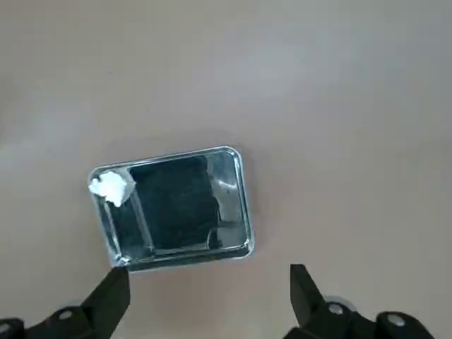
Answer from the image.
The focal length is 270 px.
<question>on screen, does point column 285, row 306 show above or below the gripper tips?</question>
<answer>Below.</answer>
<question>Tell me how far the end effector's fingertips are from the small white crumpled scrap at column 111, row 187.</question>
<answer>~0.374 m.</answer>
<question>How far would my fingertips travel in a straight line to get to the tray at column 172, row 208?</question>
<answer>~0.338 m.</answer>
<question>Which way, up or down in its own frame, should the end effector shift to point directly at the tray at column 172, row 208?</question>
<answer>Down.</answer>
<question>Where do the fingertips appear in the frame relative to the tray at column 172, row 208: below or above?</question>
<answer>Below.</answer>
